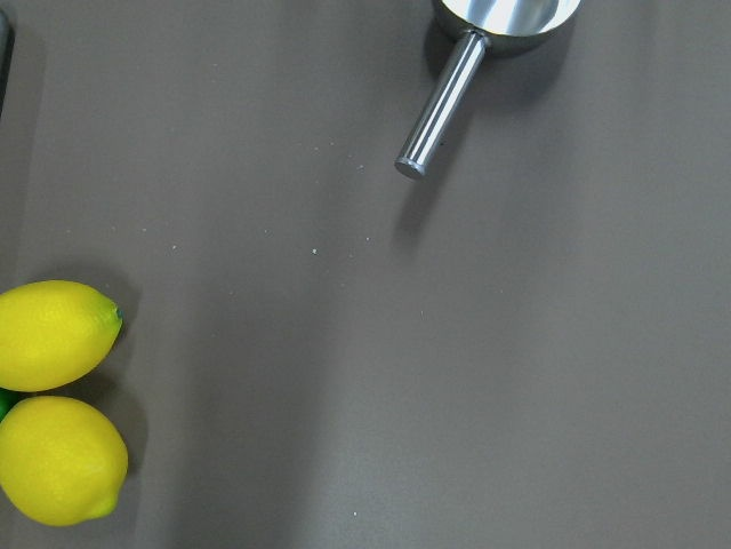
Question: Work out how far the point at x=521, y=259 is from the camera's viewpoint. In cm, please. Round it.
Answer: About 36 cm from the camera.

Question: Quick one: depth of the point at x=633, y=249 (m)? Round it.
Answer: I'd estimate 0.35 m.

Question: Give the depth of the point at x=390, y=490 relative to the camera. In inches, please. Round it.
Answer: It's about 14 in away.

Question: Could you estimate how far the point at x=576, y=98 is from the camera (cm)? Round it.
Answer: The camera is 36 cm from the point at x=576, y=98.

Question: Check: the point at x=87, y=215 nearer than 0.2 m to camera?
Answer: no

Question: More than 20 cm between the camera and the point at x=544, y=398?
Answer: yes

